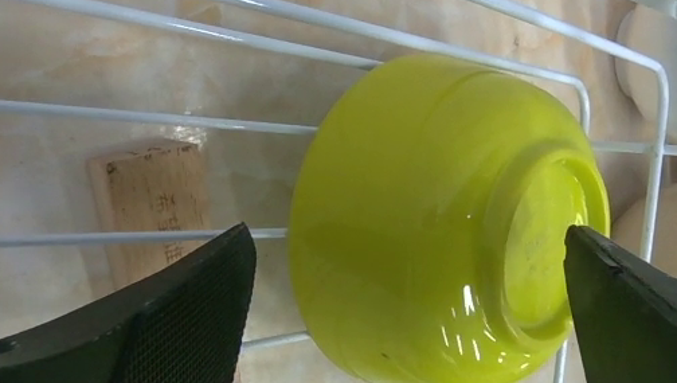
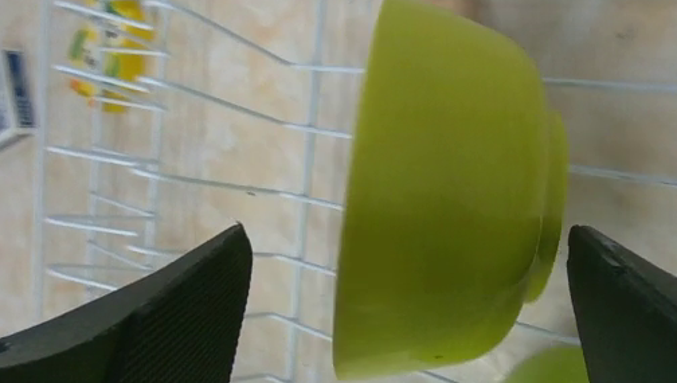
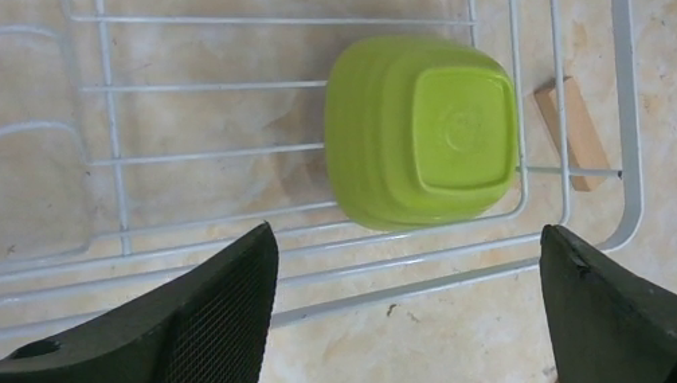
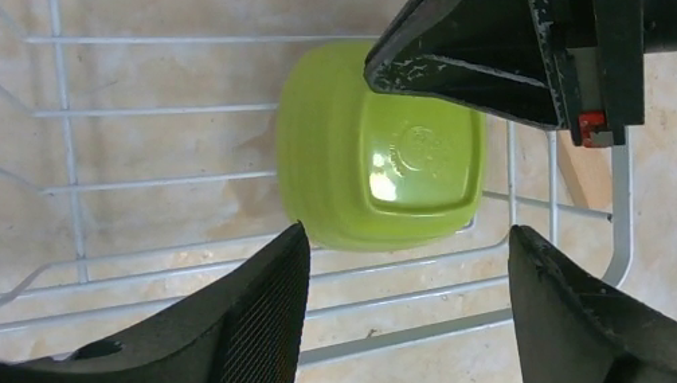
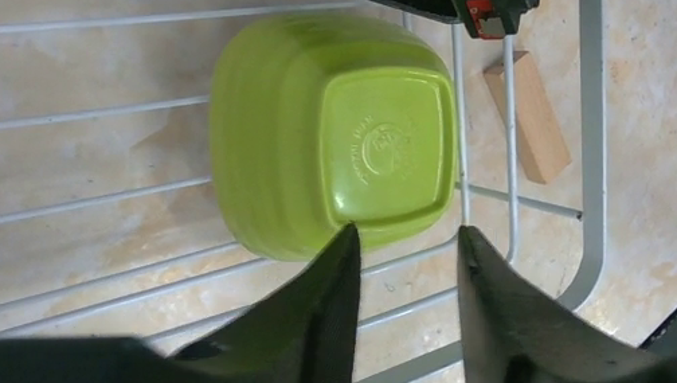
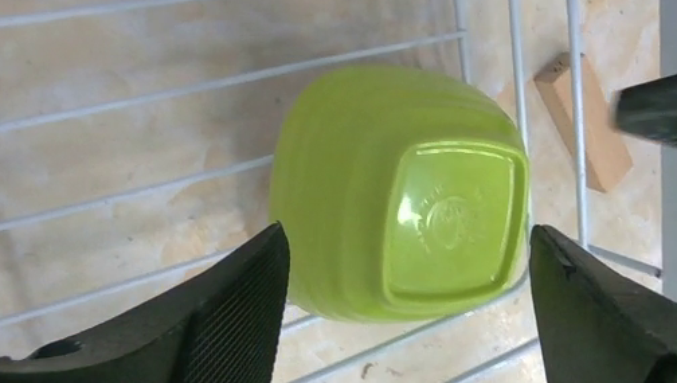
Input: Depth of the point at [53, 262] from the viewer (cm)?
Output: That's 22.5 centimeters.
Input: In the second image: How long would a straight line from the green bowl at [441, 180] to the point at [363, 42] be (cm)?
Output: I'd say 16.4 centimeters.
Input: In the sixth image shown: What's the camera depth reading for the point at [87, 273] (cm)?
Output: Depth: 23.1 centimeters.
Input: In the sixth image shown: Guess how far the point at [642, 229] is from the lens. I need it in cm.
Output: It's roughly 33.8 centimeters from the lens.
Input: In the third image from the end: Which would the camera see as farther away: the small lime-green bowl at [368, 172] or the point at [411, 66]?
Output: Looks like the small lime-green bowl at [368, 172].
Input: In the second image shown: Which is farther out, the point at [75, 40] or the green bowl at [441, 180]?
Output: Farther: the point at [75, 40]
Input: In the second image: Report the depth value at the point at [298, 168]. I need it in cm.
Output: Roughly 30.3 centimeters from the viewpoint.
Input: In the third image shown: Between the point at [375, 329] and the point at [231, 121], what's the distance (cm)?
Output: approx 14.1 centimeters
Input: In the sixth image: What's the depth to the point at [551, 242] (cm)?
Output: 12.7 centimeters, roughly.
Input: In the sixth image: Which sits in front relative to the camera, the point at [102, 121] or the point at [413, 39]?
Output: Going with the point at [102, 121].
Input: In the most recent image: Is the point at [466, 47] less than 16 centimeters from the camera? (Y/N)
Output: N
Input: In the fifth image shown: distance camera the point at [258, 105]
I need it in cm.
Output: Around 20.6 centimeters.
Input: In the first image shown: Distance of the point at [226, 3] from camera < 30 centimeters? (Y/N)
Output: Y
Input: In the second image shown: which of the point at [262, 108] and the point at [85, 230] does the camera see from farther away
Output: The point at [85, 230], by depth.
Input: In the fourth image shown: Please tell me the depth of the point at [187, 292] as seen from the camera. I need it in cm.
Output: I'd estimate 29.6 centimeters.
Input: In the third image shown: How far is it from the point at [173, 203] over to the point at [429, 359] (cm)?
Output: Approximately 17.4 centimeters.
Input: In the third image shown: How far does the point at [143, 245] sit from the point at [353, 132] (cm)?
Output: Approximately 11.3 centimeters.
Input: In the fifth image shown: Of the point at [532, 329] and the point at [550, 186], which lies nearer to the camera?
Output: The point at [532, 329], I think.
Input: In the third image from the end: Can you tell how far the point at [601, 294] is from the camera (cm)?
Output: The camera is 9.4 centimeters from the point at [601, 294].
